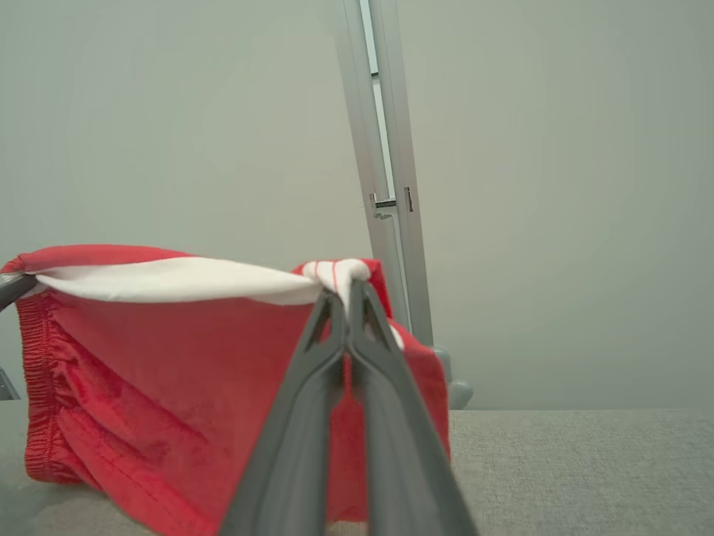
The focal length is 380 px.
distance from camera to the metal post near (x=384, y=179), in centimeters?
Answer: Around 53.8 cm
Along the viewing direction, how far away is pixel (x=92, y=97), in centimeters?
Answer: Around 55.8 cm
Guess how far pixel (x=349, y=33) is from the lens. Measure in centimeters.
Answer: Around 47.3 cm
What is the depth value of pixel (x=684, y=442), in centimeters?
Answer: Around 26.2 cm
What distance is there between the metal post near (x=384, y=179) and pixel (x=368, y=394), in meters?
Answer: Around 0.490 m
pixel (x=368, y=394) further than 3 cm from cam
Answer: Yes
